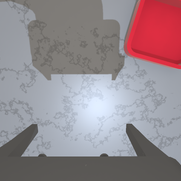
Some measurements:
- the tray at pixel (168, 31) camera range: 0.197 metres
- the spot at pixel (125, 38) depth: 0.203 metres
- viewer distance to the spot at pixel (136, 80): 0.218 metres
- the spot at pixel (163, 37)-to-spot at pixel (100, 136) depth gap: 0.047 metres
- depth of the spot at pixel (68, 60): 0.212 metres
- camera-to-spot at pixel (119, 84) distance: 0.220 metres
